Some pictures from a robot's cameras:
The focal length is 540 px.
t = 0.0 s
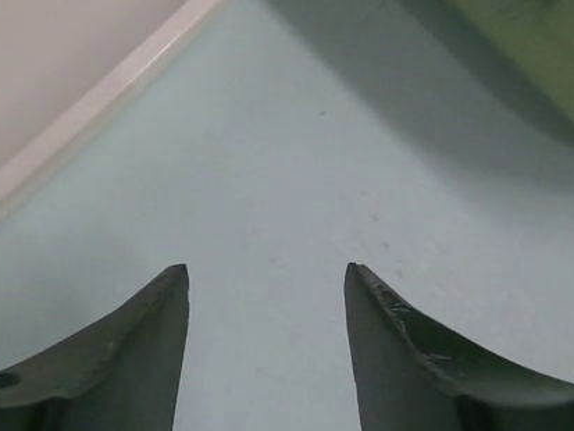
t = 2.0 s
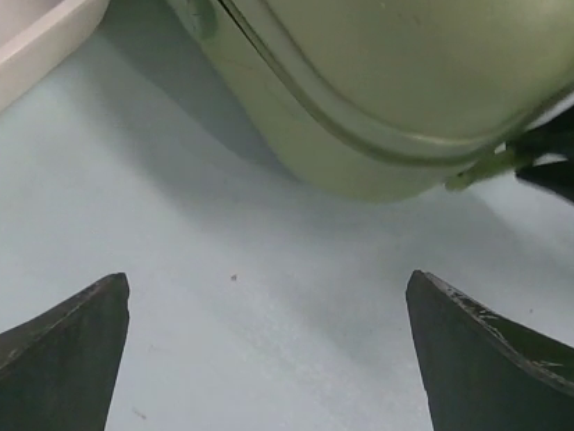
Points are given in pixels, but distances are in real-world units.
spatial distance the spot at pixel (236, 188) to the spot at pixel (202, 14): 0.126m
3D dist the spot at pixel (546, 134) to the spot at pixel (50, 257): 0.318m
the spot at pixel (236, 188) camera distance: 0.387m
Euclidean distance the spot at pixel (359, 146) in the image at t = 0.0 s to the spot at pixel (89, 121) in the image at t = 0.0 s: 0.147m
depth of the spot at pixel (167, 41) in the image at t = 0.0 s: 0.185m
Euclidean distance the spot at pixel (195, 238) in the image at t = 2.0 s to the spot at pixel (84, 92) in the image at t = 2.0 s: 0.135m
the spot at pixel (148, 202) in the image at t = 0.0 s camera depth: 0.261m
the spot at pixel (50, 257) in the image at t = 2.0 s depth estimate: 0.336m
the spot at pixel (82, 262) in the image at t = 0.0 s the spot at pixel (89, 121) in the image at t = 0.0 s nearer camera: The spot at pixel (89, 121) in the image at t = 0.0 s
